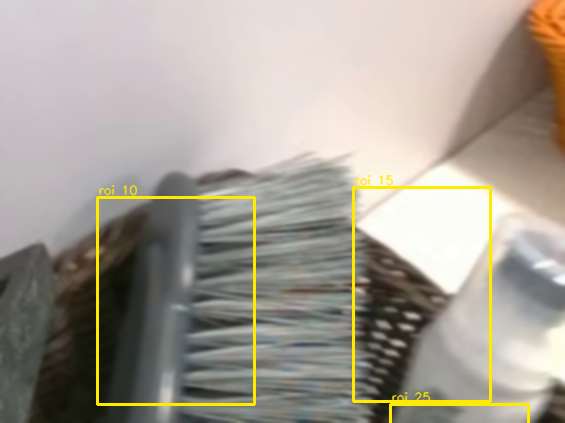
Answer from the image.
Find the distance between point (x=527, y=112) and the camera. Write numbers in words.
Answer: fifty-seven centimetres
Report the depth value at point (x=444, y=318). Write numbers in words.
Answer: twenty-six centimetres
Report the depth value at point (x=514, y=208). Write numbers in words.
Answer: fifty centimetres
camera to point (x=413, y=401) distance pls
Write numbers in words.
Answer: twenty-seven centimetres
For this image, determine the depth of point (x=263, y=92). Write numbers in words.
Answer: thirty-five centimetres
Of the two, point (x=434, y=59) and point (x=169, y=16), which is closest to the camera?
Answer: point (x=169, y=16)
